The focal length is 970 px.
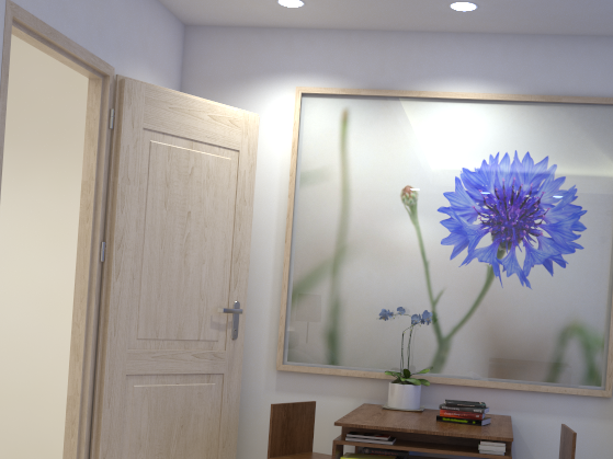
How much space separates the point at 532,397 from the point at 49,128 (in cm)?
291

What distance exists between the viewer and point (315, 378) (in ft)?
16.2

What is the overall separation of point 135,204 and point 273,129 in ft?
3.34

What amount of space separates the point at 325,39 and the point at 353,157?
0.63 m

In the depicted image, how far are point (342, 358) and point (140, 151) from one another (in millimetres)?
1453

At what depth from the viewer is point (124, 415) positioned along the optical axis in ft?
14.2

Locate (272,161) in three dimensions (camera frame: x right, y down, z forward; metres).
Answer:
(-0.17, -0.35, 5.09)

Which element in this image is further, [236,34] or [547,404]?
[236,34]

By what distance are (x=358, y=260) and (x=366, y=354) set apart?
0.48 m

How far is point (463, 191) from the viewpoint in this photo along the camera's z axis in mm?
4874

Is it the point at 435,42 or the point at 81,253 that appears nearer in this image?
the point at 81,253

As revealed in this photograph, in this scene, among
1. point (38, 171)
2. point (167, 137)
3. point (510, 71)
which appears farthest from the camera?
point (38, 171)

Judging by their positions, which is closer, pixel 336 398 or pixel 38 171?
pixel 336 398

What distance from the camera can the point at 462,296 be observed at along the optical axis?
15.8 ft

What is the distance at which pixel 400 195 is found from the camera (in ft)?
16.2

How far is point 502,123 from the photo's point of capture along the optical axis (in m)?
4.87

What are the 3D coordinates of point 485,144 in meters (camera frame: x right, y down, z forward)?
(0.89, -0.43, 4.87)

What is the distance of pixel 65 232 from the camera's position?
5.28 meters

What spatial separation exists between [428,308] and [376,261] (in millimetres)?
355

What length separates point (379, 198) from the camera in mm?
4953

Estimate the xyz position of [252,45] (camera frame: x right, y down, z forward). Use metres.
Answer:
(-0.28, -0.95, 5.17)

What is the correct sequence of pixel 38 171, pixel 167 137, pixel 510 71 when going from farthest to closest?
pixel 38 171 > pixel 510 71 > pixel 167 137

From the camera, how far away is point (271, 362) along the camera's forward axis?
5001mm
